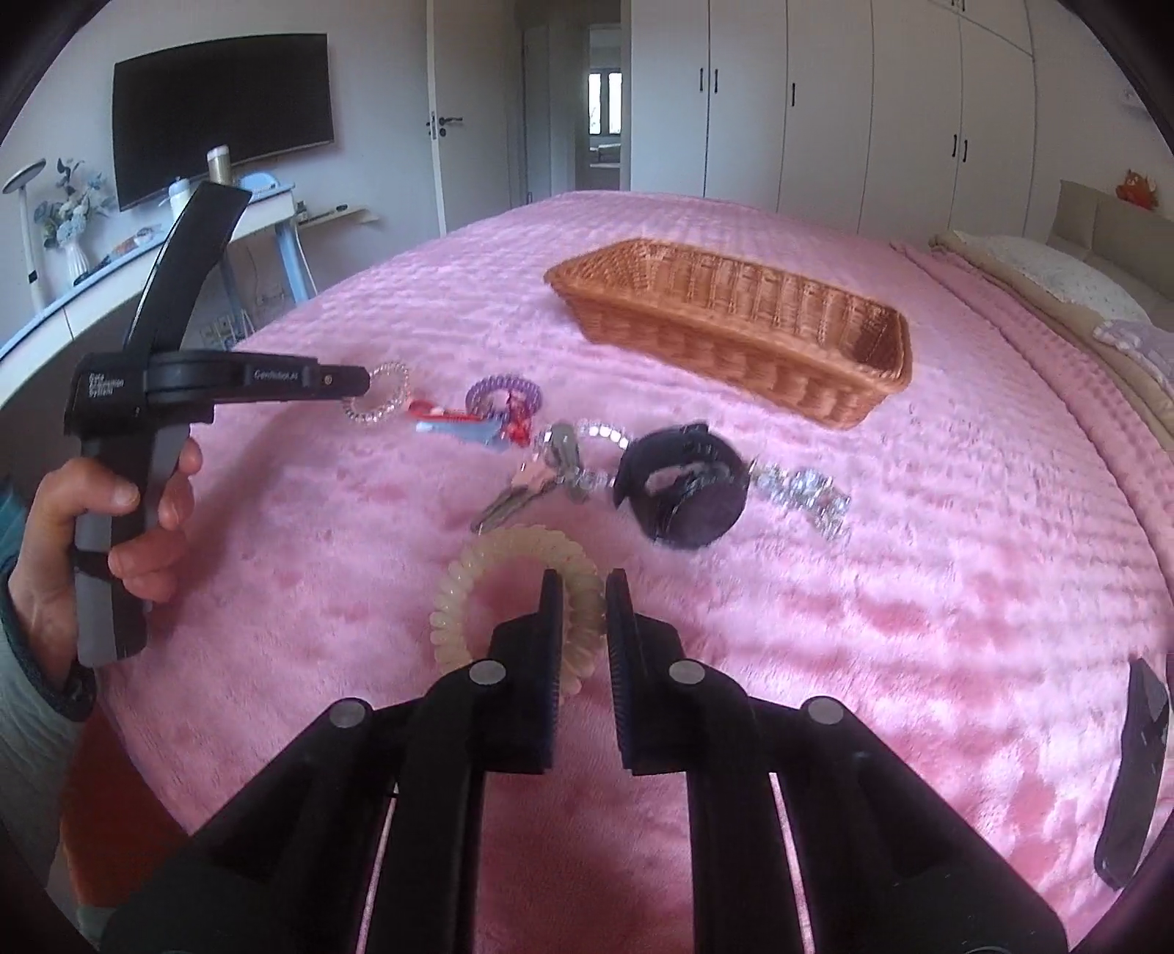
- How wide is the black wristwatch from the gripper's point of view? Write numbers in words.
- seven centimetres
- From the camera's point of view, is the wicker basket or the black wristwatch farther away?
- the wicker basket
